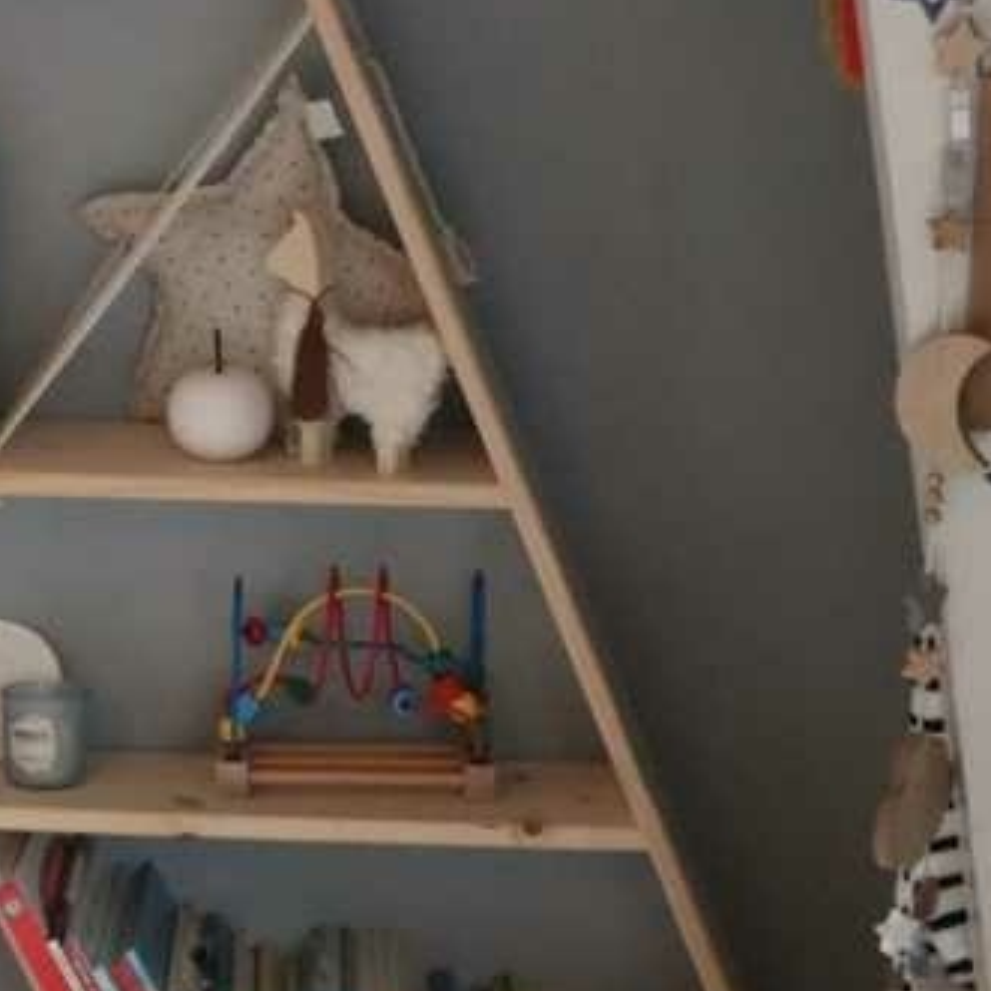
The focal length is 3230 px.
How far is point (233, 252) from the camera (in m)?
2.574
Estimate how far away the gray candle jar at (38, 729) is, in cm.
257.6
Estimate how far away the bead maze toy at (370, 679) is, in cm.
263.5
